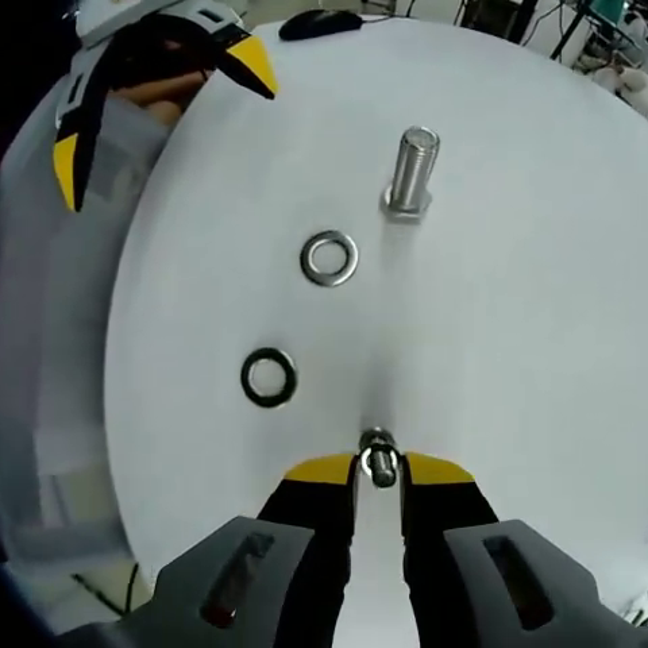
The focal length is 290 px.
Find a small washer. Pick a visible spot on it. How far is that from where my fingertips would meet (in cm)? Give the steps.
Where the fingertips would meet: pixel (374, 458), depth ≈ 12.5 cm
Small washer: pixel (331, 236), depth ≈ 17.4 cm
Forward = object depth − fingertip depth = 17.4 − 12.5 = 4.9 cm
Right of the fingertips ≈ -2.6 cm
Down from the fingertips ≈ -11.9 cm
Straight-line distance = √(forward² + right² + down²) = √(4.9² + (-2.6)² + (-11.9)²) = 13.1 cm
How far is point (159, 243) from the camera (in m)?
0.174
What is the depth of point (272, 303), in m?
0.169
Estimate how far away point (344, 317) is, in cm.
16.8
